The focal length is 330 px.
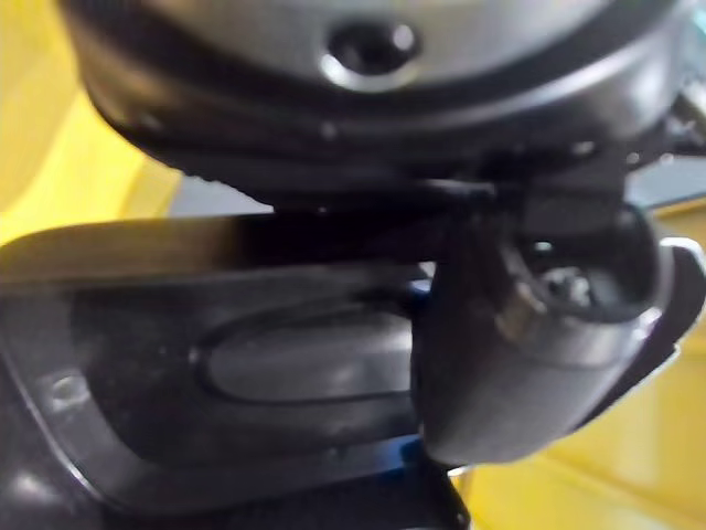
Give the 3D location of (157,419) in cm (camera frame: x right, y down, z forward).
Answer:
(-5.2, 3.4, 8.2)

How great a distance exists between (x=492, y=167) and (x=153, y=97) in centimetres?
4.5

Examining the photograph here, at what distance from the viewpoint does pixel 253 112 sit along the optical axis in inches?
1.59

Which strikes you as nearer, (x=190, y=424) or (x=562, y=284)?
(x=562, y=284)

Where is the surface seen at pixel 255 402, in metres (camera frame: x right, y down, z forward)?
(-0.029, 0.031, 0.085)

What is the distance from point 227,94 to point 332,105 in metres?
0.013

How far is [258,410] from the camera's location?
0.086 m

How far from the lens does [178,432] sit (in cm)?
8.4

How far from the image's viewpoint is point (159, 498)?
0.286 ft

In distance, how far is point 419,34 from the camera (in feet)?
0.115

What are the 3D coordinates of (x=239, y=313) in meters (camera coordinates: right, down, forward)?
(-0.027, 0.007, 0.070)

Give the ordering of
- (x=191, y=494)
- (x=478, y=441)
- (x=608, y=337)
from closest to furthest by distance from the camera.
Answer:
1. (x=608, y=337)
2. (x=478, y=441)
3. (x=191, y=494)

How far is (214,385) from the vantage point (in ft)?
0.261

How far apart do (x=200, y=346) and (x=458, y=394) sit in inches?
2.22

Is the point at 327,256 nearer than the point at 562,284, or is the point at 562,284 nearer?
the point at 562,284

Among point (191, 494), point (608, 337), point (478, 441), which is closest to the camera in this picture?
point (608, 337)

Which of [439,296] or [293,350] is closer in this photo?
[439,296]

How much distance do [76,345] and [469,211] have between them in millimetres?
85

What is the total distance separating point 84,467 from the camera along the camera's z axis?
3.17 inches

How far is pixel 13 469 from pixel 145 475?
0.090ft

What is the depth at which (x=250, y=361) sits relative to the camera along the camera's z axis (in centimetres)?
7.7

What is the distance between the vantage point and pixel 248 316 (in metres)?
0.071
